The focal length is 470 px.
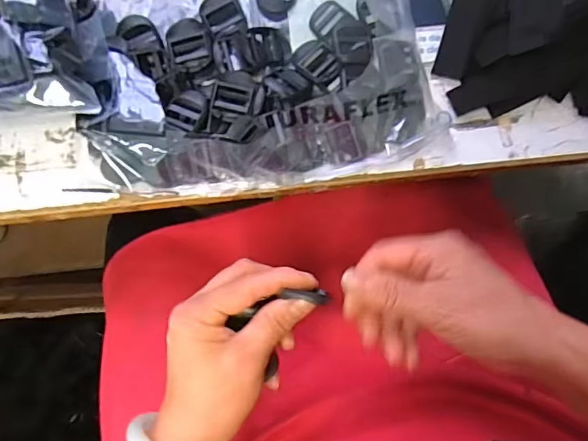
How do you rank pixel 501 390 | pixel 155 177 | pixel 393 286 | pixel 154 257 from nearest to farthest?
pixel 393 286
pixel 501 390
pixel 155 177
pixel 154 257

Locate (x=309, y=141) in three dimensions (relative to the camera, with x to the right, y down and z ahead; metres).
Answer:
(0.012, -0.057, 0.354)

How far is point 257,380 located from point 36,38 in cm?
27.5

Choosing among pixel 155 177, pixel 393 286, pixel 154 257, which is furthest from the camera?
pixel 154 257

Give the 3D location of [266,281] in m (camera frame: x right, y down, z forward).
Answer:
(-0.016, 0.039, 0.290)

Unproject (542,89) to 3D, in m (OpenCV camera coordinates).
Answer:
(0.196, -0.102, 0.374)

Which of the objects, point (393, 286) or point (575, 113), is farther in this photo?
point (575, 113)

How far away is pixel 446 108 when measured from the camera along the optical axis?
1.242 ft

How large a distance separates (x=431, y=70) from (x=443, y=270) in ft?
0.60

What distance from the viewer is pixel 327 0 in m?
0.39

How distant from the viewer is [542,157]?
372mm

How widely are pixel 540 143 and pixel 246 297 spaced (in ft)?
0.87

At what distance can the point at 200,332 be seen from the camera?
27.6 centimetres

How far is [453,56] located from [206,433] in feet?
1.07

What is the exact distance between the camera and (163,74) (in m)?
0.37

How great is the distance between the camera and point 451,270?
27.5 cm

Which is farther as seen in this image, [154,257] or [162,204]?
[154,257]

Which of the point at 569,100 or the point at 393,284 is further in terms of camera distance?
the point at 569,100

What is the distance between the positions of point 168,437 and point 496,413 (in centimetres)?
21.6

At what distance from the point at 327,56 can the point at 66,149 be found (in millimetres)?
216

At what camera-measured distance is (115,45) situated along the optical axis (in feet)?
1.24

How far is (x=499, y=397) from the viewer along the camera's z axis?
0.32m

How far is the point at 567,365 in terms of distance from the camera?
0.811 ft
